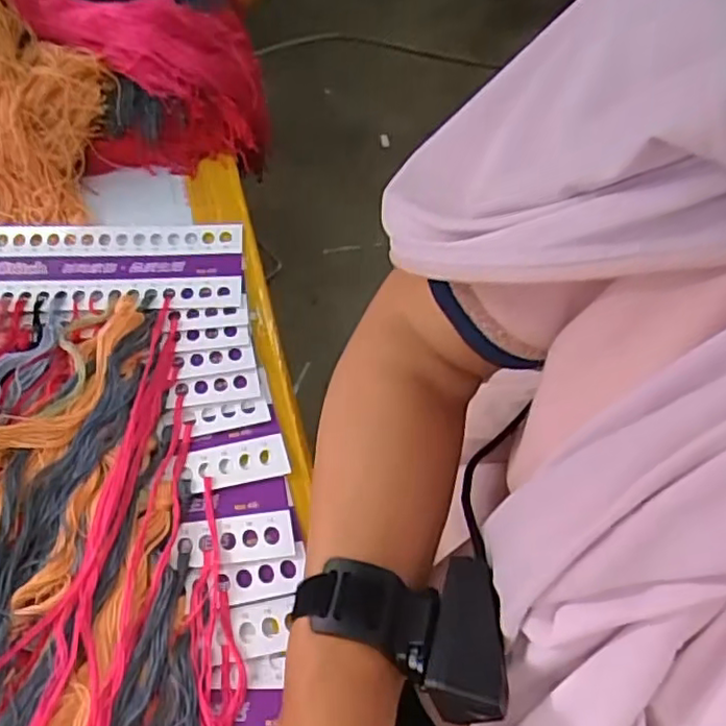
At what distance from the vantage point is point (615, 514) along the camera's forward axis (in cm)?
20.5

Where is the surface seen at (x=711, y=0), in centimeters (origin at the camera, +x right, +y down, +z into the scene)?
(8.8, -9.2, 21.1)

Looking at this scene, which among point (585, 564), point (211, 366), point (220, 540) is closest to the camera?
point (585, 564)

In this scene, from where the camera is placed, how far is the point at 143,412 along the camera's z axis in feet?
1.360

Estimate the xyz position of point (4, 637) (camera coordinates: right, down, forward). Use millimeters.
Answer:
(-196, 150, 313)

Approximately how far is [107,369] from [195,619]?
0.179 m

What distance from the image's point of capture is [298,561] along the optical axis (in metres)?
0.380

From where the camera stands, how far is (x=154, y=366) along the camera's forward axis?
0.443 metres

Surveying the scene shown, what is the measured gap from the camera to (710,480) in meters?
0.184

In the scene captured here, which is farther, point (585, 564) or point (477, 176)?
point (477, 176)

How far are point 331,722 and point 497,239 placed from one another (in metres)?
0.199

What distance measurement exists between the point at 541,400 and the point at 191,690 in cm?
23.1

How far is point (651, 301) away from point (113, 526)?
295 millimetres

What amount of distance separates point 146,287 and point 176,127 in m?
0.153

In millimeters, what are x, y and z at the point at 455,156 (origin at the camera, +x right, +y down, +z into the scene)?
(34, -83, 306)

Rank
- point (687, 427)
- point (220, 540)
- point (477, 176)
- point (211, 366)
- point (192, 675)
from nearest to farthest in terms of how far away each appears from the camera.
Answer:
point (687, 427) < point (477, 176) < point (192, 675) < point (220, 540) < point (211, 366)

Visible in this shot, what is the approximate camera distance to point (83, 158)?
53.5 cm

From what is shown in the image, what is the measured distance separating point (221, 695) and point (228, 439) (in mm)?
161

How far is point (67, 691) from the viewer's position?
1.007ft

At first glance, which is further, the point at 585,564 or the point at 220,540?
the point at 220,540

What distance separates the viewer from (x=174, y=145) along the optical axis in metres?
0.563

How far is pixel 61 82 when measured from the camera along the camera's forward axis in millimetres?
514

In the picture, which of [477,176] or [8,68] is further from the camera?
[8,68]
